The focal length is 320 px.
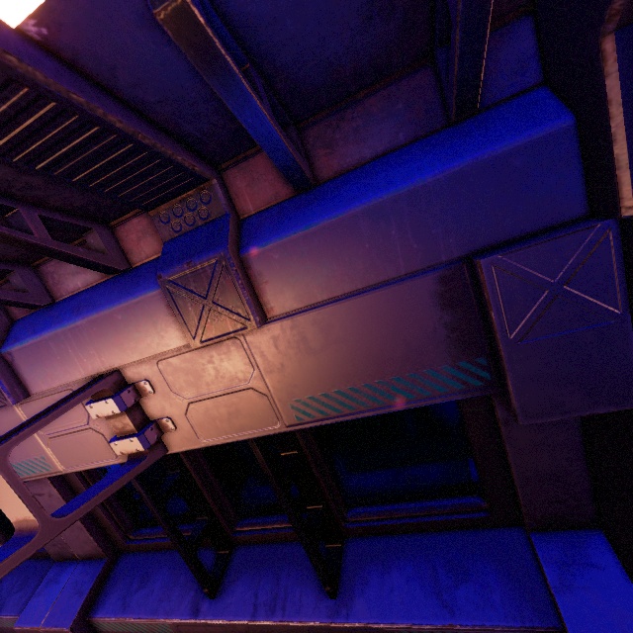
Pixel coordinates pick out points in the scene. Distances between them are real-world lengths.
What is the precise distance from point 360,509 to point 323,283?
2328 millimetres

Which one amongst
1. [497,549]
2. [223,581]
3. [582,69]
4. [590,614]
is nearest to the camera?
[582,69]

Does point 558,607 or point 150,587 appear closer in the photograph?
point 558,607

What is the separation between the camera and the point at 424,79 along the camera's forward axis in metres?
1.24

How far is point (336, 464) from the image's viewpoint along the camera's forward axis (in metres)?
2.72

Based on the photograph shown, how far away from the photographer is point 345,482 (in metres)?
2.77

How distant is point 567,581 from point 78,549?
458 centimetres

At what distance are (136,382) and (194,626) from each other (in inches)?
97.0

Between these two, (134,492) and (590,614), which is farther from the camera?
(134,492)

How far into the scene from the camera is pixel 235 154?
1.45m

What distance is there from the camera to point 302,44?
1.00m

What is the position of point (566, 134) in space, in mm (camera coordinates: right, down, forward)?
(845, -618, 1071)

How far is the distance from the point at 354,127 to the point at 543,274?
943 millimetres

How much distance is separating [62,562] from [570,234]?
5578 millimetres

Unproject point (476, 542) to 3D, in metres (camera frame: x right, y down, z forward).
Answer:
(1.19, 1.68, 2.36)

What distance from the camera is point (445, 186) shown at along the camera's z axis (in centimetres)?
120

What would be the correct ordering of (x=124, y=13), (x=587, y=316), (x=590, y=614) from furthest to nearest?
(x=590, y=614) > (x=587, y=316) > (x=124, y=13)

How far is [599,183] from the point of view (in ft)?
3.39

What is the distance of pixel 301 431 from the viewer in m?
2.54

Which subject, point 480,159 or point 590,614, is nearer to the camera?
point 480,159

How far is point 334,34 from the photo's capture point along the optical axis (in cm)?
100

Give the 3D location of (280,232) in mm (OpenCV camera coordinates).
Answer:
(-161, -372, 1408)

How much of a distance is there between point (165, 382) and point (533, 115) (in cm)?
211
